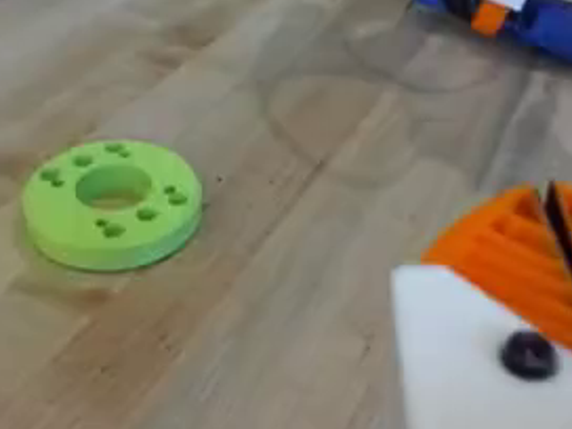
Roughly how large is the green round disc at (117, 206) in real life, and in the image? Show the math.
Actual span ~ 8.6 cm
Opposite edges: (24, 206), (200, 206)
Span in the image = 200 - 24 = 176 px
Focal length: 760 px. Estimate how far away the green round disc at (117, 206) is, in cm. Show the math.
Depth = focal length * actual span / span in the image = 760 * 8.6 / 176 = 37.1 cm
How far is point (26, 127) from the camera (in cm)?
46.2
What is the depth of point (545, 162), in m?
0.497
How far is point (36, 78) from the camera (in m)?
0.505
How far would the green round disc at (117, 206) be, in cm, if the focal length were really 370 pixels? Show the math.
Depth = focal length * actual span / span in the image = 370 * 8.6 / 176 = 18.1 cm
